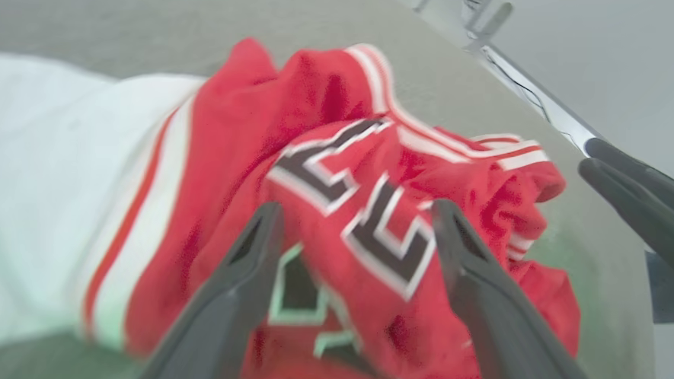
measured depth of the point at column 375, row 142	0.15 m.
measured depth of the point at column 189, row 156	0.14 m.
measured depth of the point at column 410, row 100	0.33 m.
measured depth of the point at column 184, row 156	0.14 m.
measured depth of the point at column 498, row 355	0.07 m.
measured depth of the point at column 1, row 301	0.12 m.
